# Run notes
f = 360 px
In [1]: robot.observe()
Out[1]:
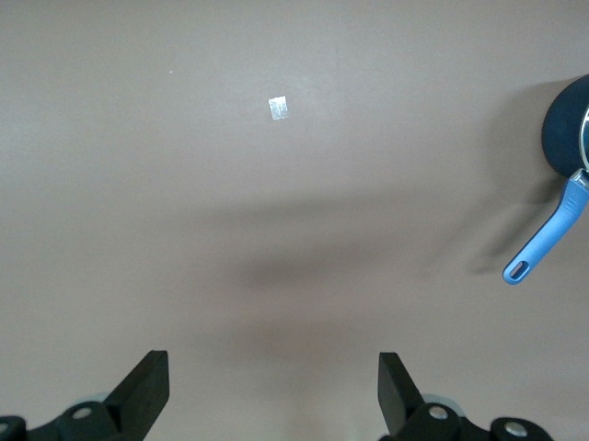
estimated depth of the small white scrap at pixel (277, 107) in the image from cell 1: 518 millimeters.
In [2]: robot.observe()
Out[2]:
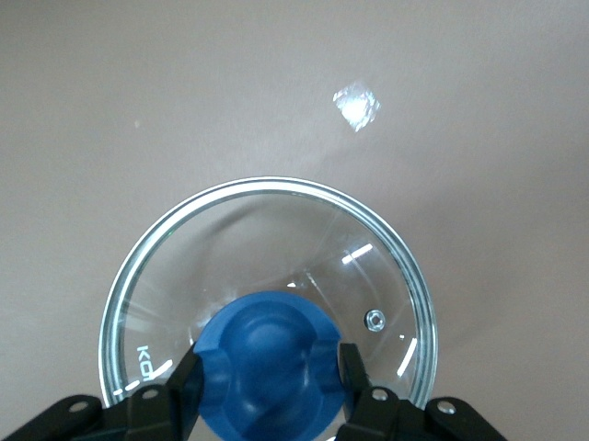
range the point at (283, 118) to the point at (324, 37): 65 millimeters.
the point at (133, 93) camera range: 256 millimeters.
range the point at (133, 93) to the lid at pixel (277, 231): 144 millimeters.
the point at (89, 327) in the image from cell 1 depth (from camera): 607 millimeters.
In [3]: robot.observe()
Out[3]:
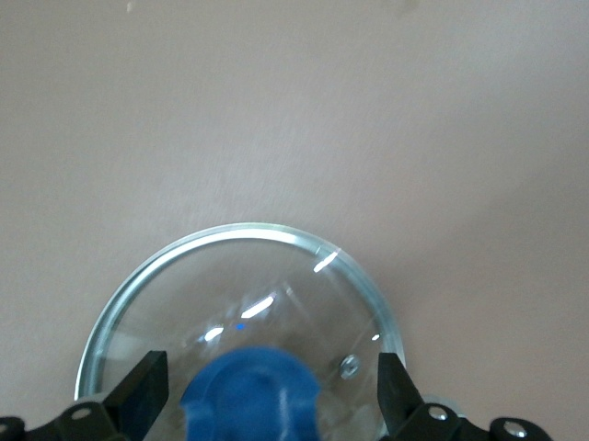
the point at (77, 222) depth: 188 millimeters.
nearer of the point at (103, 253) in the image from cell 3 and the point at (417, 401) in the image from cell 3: The point at (417, 401) in the image from cell 3.
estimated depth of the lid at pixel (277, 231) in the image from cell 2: 263 millimeters.
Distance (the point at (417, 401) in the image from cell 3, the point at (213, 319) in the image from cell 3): 114 millimeters.
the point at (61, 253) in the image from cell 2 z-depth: 261 millimeters.
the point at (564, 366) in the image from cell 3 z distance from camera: 215 millimeters.
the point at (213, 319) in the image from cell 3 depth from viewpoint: 191 millimeters.
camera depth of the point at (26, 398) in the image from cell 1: 641 millimeters.
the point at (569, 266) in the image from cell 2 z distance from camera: 268 millimeters.
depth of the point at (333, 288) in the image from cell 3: 201 millimeters.
